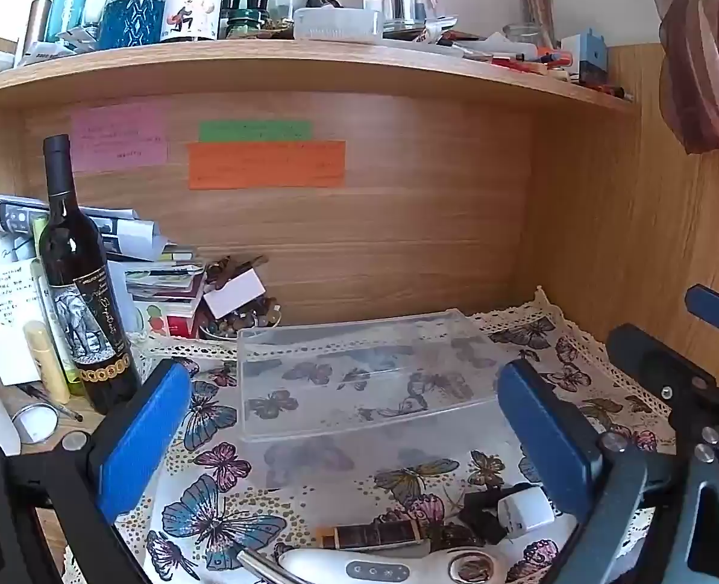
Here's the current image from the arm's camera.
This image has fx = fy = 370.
[request] Does the spot at pixel (175, 350) sit beyond the 20cm mark from the camera?
[reply] Yes
[request] When you look at this photo, can you tell me which of the two, the spot at pixel (333, 359) or the spot at pixel (263, 440), is positioned farther away from the camera that took it?
[reply] The spot at pixel (333, 359)
[request] Is the spot at pixel (651, 215) or is the spot at pixel (604, 438) the farther one from the camera?
[reply] The spot at pixel (651, 215)
[request] Depth estimate for the spot at pixel (166, 291), please. In cm, please.
[reply] 36.7cm
[request] I'd like the distance from the camera to the spot at pixel (335, 121). In cm, please.
[reply] 44.7cm
[request] Measure the straight-line distance from the spot at pixel (166, 291) to the spot at pixel (335, 121). In cm, please.
[reply] 29.9cm
[request] How long would a straight line from the spot at pixel (651, 215) to the spot at pixel (175, 350) be in cm?
[reply] 58.9cm
